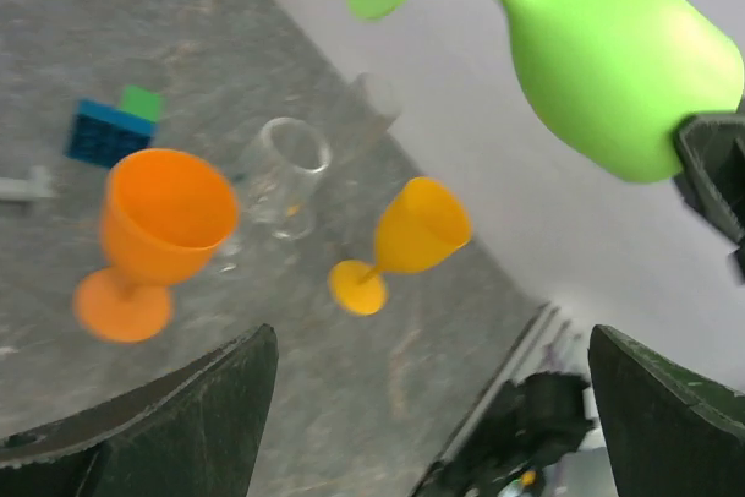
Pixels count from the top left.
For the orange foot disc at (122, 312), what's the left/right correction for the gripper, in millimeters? 278 mm left.
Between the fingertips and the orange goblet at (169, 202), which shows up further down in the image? In the image, the fingertips appear further down.
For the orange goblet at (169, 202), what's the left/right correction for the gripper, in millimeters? 210 mm left.
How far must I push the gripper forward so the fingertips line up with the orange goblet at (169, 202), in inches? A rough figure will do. About 9 in, forward only.
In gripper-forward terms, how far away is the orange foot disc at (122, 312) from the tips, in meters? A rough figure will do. That'd be 0.19 m.
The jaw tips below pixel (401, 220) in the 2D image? Yes.
